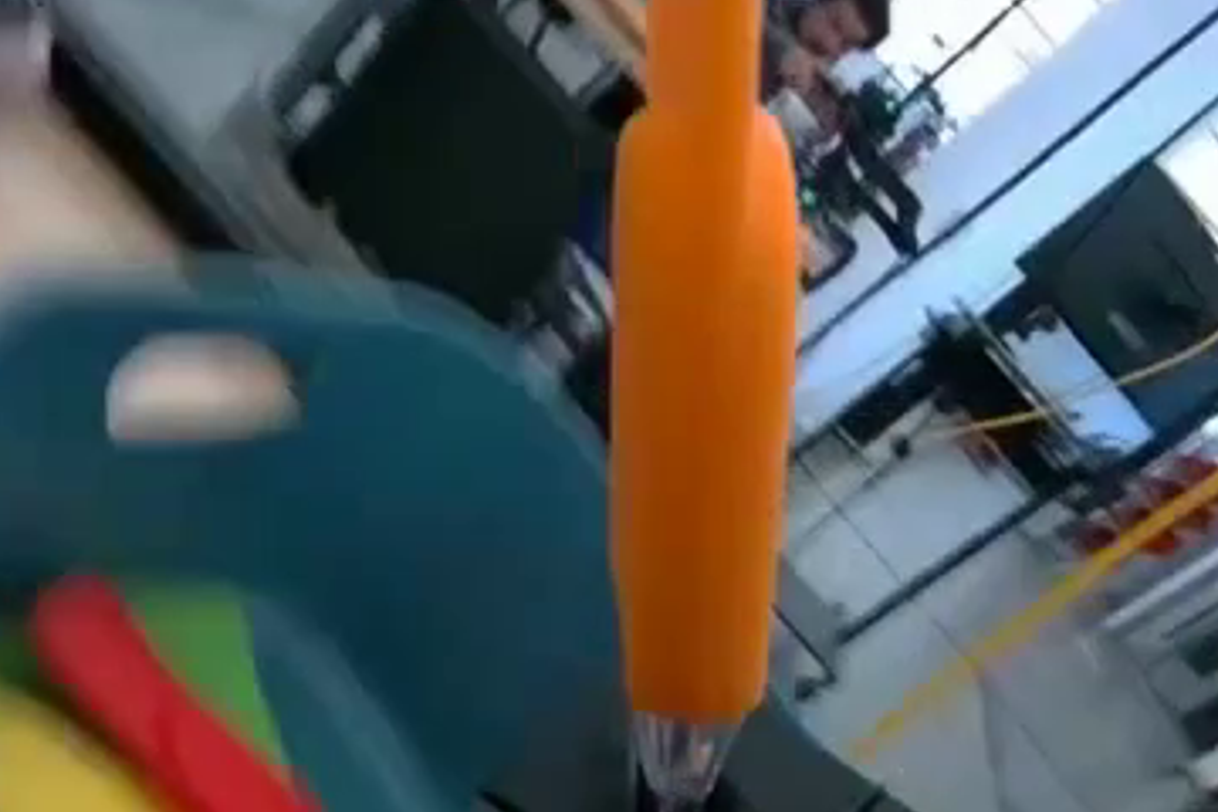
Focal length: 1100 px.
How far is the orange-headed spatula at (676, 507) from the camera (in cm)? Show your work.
True size ≈ 1.1 cm
Edges: (614, 507), (779, 507)
Size in the image = 779 - 614 = 165 px
Depth = focal length × true size / size in the image = 1100 × 1.1 / 165 = 7.3 cm
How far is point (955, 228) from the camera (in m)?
2.961
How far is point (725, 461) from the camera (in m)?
0.070
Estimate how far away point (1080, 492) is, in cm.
268.4
